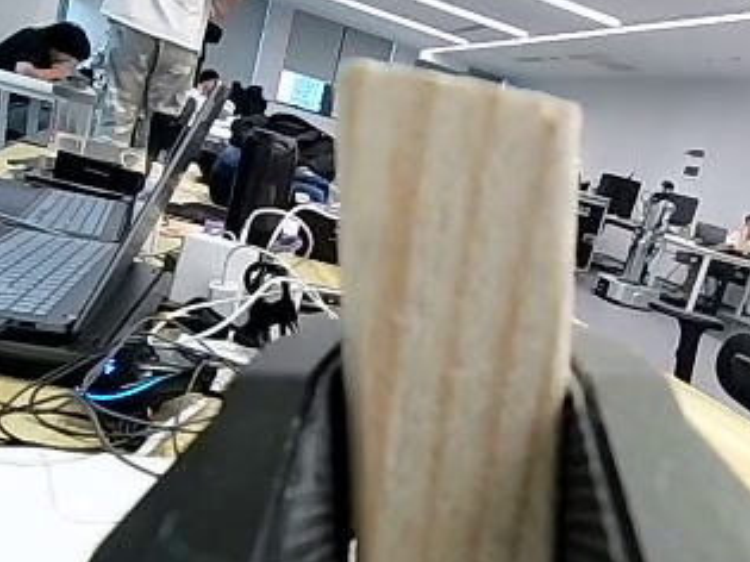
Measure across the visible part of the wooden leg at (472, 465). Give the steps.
Actual size ≈ 2.1 cm
Opposite edges: (353, 465), (553, 465)
Size in the image = 553 - 353 = 200 px
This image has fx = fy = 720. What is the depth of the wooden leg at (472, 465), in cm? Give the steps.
Depth = focal length * actual size / size in the image = 720 * 2.1 / 200 = 7.6 cm
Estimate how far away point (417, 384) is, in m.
0.074
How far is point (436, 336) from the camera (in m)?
0.074
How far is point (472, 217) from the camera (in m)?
0.072
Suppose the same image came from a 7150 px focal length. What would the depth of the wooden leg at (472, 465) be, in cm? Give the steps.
Depth = focal length * actual size / size in the image = 7150 * 2.1 / 200 = 75.1 cm
